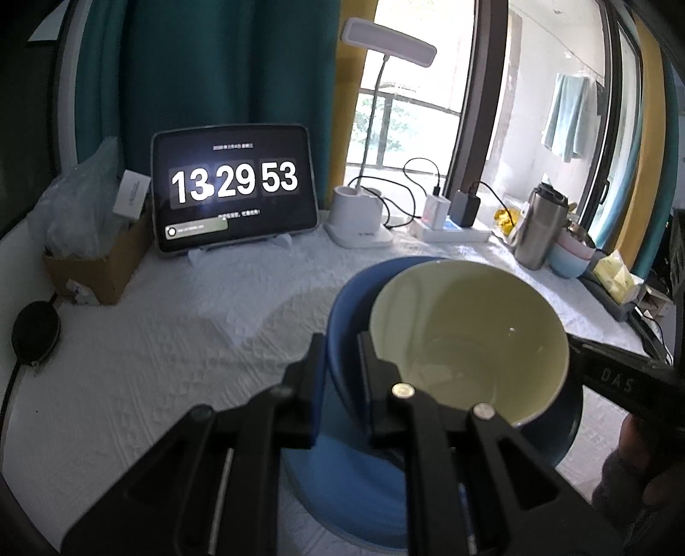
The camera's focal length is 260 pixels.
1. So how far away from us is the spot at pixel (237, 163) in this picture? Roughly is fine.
~0.33 m.
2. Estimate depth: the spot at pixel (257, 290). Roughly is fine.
~0.29 m.
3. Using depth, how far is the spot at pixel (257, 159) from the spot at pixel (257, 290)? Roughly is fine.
~0.20 m.
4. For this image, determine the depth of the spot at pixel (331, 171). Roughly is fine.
~0.43 m.
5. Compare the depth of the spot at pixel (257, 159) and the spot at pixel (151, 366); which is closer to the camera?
The spot at pixel (151, 366).
